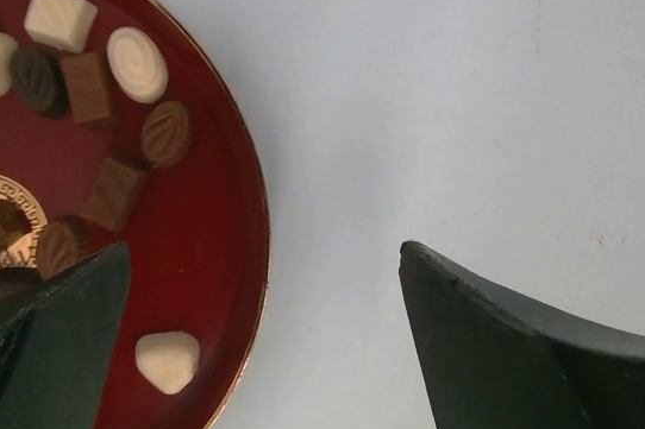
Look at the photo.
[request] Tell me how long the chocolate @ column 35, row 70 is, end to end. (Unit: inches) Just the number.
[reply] 1.3
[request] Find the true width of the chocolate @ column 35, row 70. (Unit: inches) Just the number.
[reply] 0.9
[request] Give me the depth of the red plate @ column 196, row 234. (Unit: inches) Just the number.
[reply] 9.7
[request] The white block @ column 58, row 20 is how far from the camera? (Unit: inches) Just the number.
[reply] 8.8
